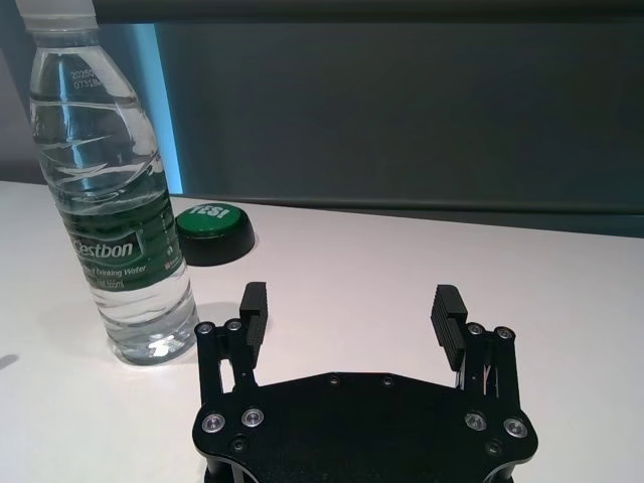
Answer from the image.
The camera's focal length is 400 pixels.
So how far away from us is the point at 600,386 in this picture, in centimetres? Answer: I'd say 25.5 centimetres.
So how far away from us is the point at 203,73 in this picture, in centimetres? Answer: I'd say 70.4 centimetres.
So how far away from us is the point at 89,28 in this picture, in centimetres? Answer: I'd say 18.7 centimetres.
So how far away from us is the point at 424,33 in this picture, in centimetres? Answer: I'd say 62.8 centimetres.
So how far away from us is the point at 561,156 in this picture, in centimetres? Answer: I'd say 71.7 centimetres.
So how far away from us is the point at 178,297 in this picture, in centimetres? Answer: I'd say 26.1 centimetres.
